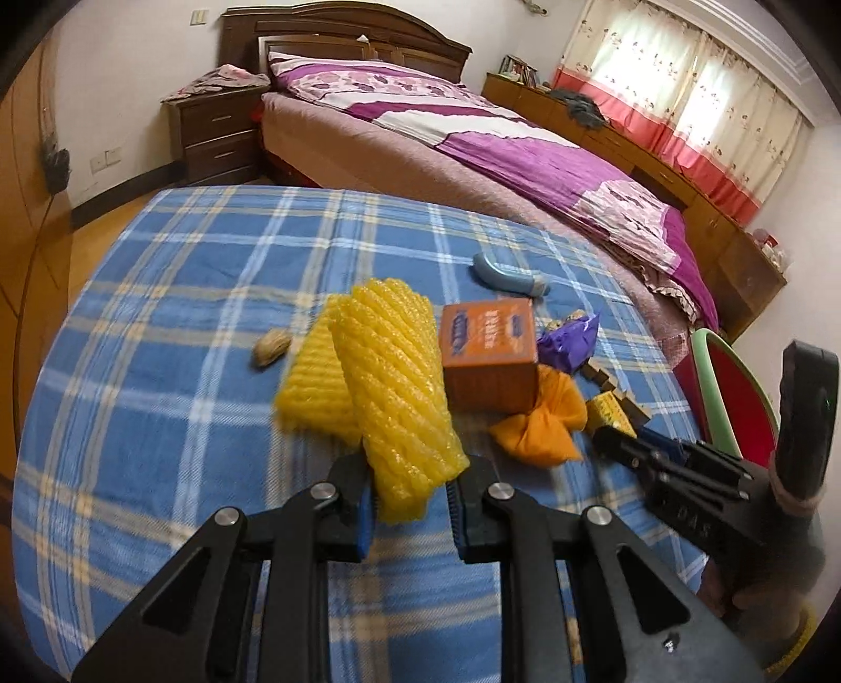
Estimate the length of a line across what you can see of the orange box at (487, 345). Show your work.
Real size ≈ 5.8 cm
Opposite edges: (483, 301), (494, 411)
Size in the image = √((494 − 483)² + (411 − 301)²) = 111 px
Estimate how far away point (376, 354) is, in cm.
9.5
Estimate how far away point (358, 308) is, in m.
0.105
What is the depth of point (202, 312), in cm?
17.3
